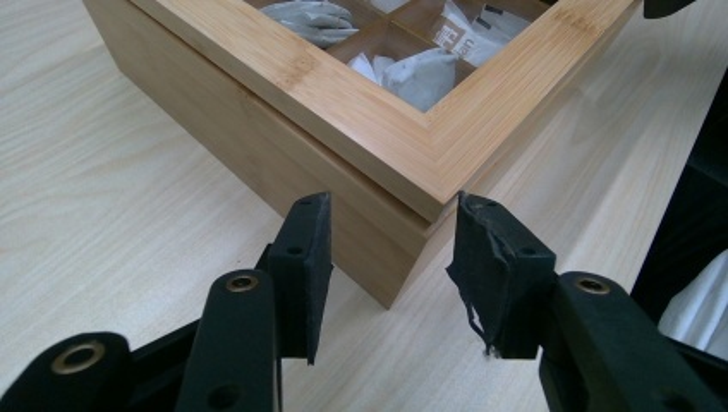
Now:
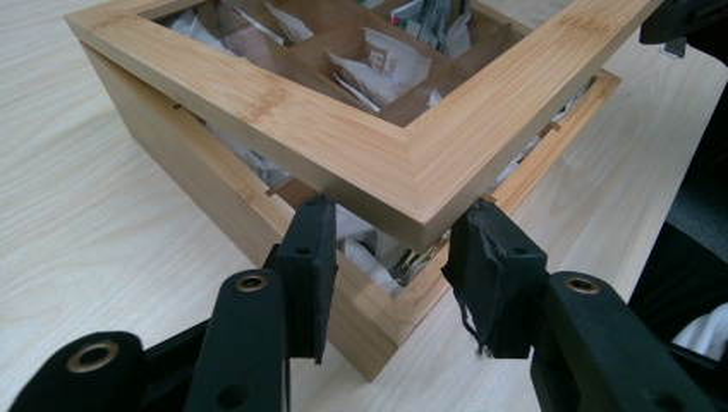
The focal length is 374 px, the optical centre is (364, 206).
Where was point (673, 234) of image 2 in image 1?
[693, 175]
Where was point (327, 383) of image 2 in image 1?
[342, 309]
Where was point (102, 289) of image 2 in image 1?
[93, 220]
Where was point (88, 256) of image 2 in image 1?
[77, 188]
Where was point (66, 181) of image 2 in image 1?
[49, 114]
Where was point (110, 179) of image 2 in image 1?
[98, 112]
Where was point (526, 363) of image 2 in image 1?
hidden
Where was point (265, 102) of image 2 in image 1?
moved
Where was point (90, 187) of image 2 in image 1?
[76, 121]
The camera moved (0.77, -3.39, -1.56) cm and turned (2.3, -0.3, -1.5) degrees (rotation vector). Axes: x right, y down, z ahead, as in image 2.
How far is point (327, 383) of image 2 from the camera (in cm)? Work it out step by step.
In image 1: (342, 309)
Lens distortion: small
With the camera's turn undone = (342, 309) rotated by (-2.3, 0.3, 1.5) degrees = (341, 325)
Parallax in y = 325 − 383 = -58 px
Pixels from centre = 325 − 206 = 119 px
Depth = (focal length × move down − pixels from centre × move ahead) ÷ parallax = (374 × (-3.39) − 119 × (-1.56)) ÷ (-58) = (-1267.86 − (-185.64)) ÷ (-58) = -1082.22 ÷ (-58) = 18.7 cm
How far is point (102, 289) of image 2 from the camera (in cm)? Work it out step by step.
In image 1: (93, 220)
Lens distortion: small
With the camera's turn undone = (93, 220) rotated by (-2.3, 0.3, 1.5) degrees = (95, 228)
Parallax in y = 228 − 289 = -61 px
Pixels from centre = 228 − 206 = 22 px
Depth = (focal length × move down − pixels from centre × move ahead) ÷ parallax = (374 × (-3.39) − 22 × (-1.56)) ÷ (-61) = (-1267.86 − (-34.32)) ÷ (-61) = -1233.54 ÷ (-61) = 20.2 cm
